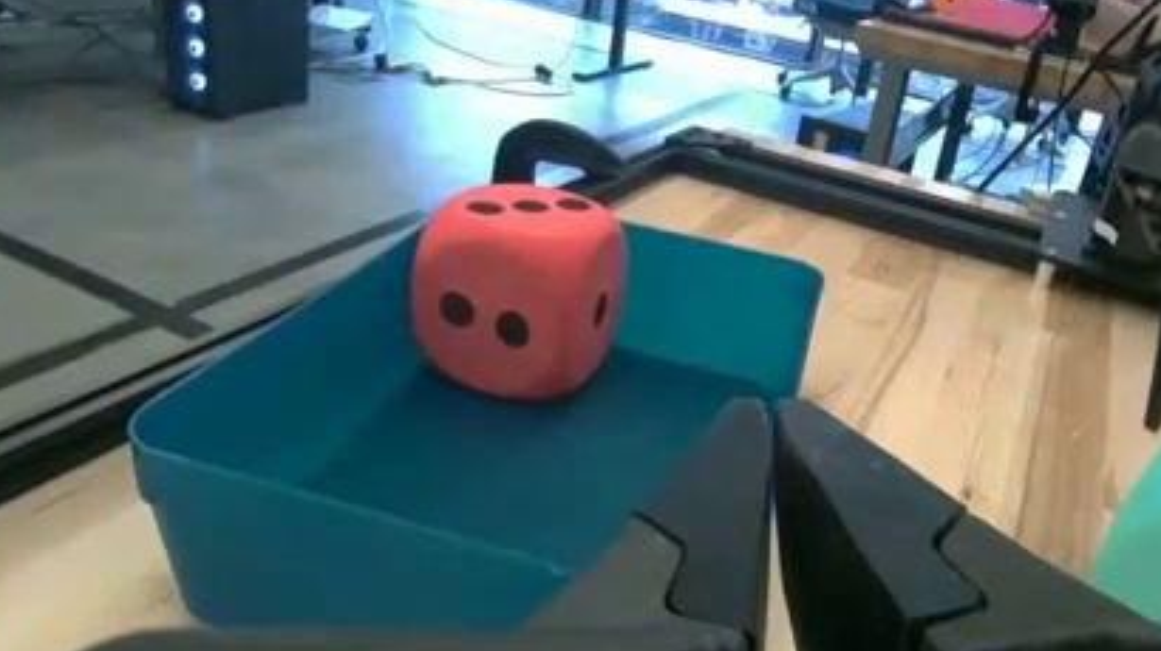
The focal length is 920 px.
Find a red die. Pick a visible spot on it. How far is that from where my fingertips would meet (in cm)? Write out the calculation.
Where the fingertips would meet: at (778, 434), depth ≈ 11.0 cm
Red die: at (522, 250), depth ≈ 39.2 cm
Forward = object depth − fingertip depth = 39.2 − 11.0 = 28.2 cm
Right of the fingertips ≈ -8.3 cm
Down from the fingertips ≈ -2.9 cm
Distance = √(forward² + right² + down²) = √(28.2² + (-8.3)² + (-2.9)²) = 29.5 cm
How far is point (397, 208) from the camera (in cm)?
284.8
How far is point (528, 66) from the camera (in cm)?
452.9
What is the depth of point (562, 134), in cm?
68.5
